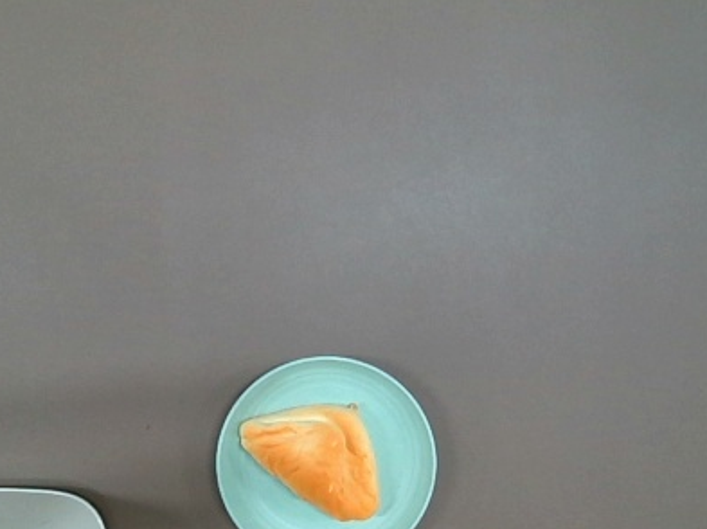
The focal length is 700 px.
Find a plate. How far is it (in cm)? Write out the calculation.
Pixel: (279, 522)
Edge pixels: (216, 463), (436, 463)
Size in pixels = 436 - 216 = 220 px
Real size ≈ 20.2 cm
Depth = focal length * real size / size in pixels = 700 * 20.2 / 220 = 64.3 cm
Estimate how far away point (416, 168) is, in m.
0.631
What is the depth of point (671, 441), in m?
0.660
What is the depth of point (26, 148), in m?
0.625
